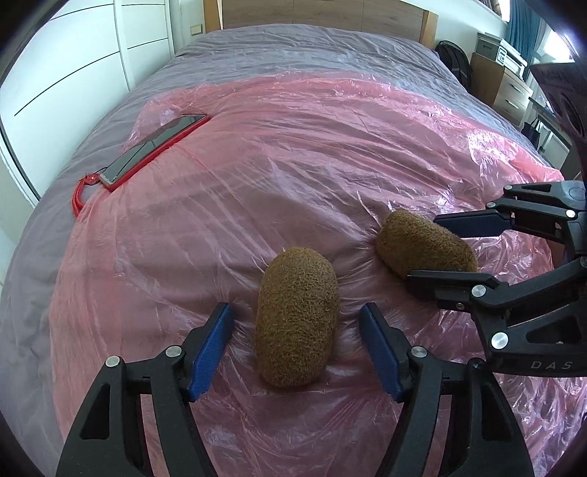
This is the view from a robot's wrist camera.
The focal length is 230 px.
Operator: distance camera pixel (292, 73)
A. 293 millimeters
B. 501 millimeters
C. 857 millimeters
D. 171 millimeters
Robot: A
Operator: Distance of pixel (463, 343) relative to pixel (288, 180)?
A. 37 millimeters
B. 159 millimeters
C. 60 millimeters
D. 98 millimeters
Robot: B
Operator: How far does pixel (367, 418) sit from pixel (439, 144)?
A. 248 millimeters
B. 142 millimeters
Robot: A
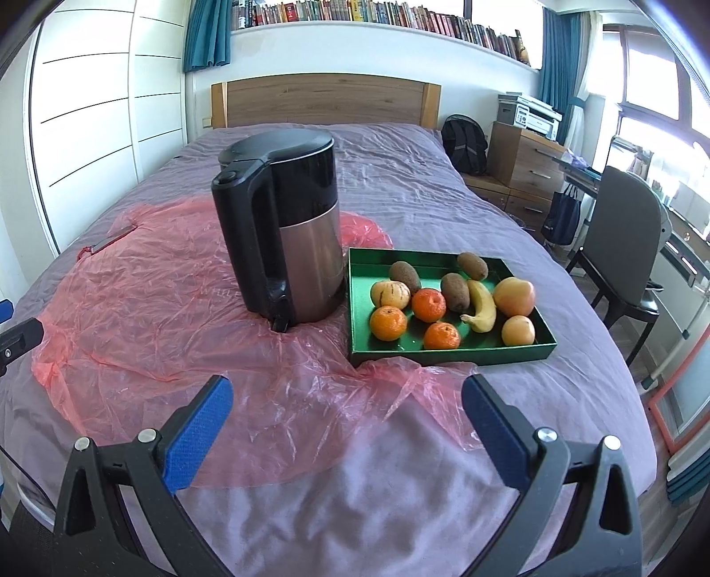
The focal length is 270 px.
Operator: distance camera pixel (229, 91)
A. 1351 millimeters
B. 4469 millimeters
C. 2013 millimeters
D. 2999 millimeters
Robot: A
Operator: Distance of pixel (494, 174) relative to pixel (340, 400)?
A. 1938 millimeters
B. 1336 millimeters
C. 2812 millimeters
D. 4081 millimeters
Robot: A
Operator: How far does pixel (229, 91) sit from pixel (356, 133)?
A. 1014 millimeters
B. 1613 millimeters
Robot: A
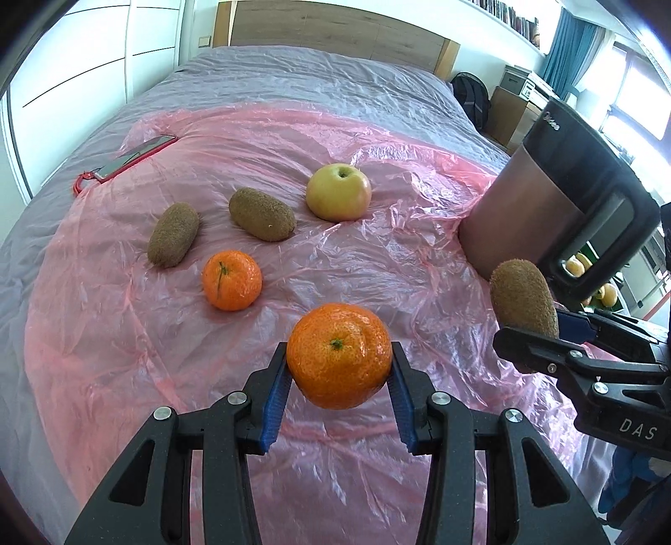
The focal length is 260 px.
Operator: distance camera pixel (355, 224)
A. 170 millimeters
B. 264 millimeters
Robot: B
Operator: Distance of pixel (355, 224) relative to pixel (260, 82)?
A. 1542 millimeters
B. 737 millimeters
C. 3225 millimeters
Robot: B
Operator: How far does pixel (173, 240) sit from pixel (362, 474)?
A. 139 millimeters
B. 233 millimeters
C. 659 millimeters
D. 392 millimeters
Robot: B
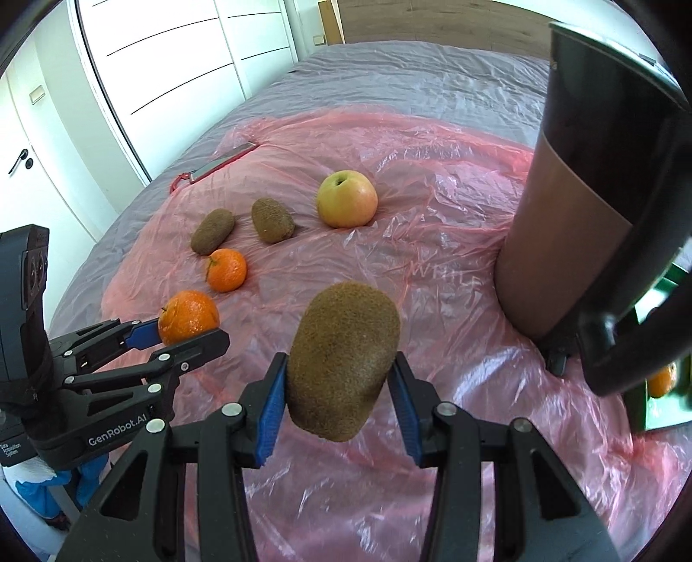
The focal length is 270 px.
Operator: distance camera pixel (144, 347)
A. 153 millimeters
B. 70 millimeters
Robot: A
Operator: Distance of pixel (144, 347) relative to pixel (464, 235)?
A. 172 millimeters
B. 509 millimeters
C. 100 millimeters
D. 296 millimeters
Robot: D
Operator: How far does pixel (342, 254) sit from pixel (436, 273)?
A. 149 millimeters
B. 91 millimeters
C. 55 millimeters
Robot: B
